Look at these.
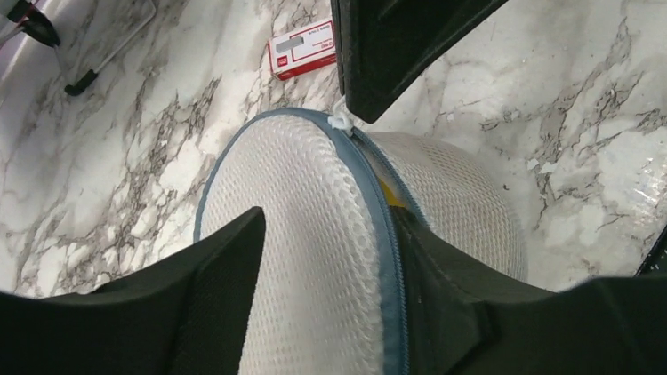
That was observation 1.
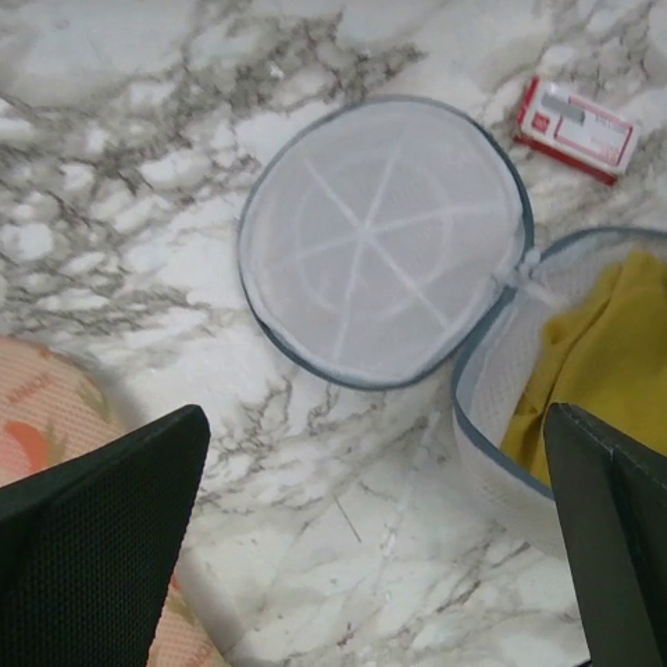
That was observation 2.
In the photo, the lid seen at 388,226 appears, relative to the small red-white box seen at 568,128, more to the left.
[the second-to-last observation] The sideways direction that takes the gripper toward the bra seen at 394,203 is right.
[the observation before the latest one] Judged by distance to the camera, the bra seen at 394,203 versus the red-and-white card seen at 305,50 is closer.
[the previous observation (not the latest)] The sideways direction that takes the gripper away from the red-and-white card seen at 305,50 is right.
